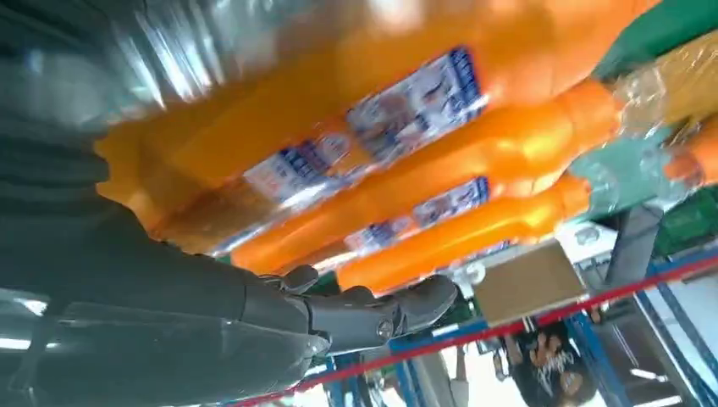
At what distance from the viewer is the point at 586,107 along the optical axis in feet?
0.72

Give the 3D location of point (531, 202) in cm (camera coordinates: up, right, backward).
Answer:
(0.4, 17.2, -36.6)

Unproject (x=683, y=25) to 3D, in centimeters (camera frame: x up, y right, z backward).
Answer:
(12.1, 21.6, -24.2)

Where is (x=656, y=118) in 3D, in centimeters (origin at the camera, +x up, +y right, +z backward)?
(8.3, 27.8, -33.9)

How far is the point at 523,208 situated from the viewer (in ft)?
1.20

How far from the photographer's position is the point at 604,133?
230 mm

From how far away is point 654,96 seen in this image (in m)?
0.30

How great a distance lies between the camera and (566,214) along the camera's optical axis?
1.213ft

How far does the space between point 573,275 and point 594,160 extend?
1.587 feet

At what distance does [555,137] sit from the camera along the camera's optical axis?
221mm

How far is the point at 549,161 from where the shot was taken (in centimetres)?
22.7

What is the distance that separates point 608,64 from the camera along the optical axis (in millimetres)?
260

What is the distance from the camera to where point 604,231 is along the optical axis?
2.279ft
